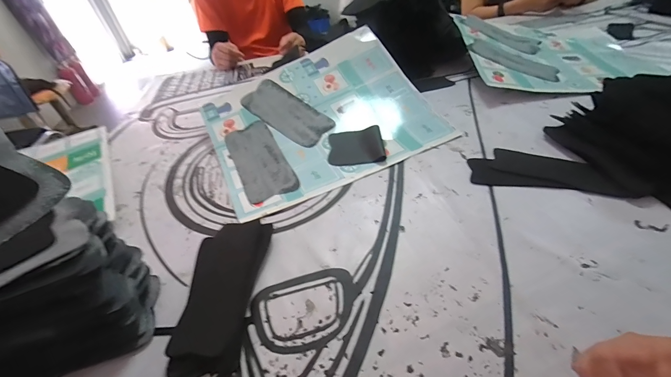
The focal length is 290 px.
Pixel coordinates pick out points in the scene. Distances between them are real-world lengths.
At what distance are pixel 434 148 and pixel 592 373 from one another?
422 mm

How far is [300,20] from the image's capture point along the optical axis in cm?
136.1

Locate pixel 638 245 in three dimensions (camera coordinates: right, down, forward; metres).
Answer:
(0.407, 0.077, 0.383)

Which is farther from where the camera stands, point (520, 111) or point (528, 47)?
point (528, 47)

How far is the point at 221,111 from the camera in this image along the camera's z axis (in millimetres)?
679

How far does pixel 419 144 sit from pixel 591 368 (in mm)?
438

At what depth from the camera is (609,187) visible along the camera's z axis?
44.7cm

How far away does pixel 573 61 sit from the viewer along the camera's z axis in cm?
81.8

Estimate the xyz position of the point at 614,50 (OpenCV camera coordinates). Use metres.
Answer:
(0.838, -0.415, 0.857)

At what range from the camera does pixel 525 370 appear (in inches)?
11.48

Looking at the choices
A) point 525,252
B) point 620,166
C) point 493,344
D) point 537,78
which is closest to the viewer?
point 493,344

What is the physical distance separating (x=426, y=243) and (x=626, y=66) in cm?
90.4

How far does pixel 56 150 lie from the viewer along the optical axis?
2.314 ft

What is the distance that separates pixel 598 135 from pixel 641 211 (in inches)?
6.17

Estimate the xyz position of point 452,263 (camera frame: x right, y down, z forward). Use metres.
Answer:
(0.159, 0.102, 0.389)

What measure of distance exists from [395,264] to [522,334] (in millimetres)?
158

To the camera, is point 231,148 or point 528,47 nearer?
point 231,148

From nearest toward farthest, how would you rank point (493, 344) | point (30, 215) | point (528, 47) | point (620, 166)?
point (30, 215)
point (493, 344)
point (620, 166)
point (528, 47)

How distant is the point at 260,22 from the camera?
1337 millimetres

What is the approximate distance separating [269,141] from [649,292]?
2.065ft

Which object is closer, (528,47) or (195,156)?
(195,156)

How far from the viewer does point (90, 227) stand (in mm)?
283

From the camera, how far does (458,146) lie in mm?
584
